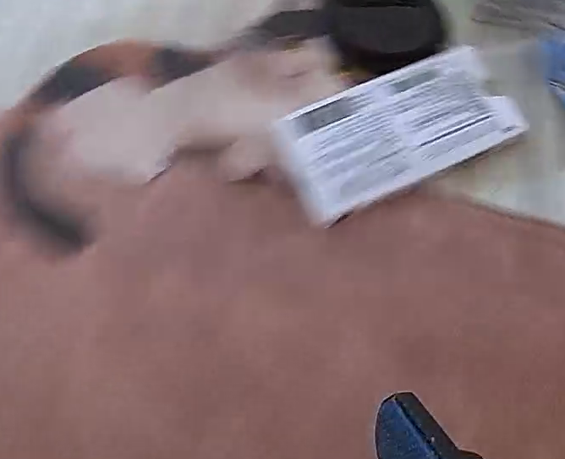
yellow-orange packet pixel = no yellow-orange packet in view
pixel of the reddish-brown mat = (249, 393)
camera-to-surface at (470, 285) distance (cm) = 23.5
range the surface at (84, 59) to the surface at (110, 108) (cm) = 4.8
